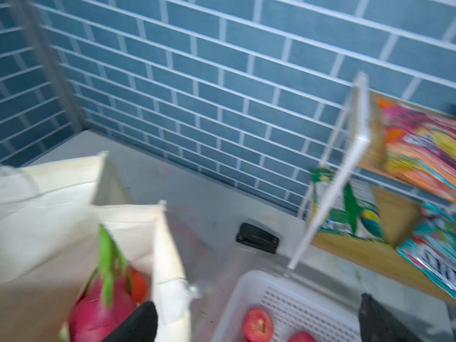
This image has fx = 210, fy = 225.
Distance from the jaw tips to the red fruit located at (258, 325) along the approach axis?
0.168 m

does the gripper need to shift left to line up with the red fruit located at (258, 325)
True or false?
false

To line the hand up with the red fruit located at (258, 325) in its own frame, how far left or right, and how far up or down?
right 0.011 m / down 0.278 m

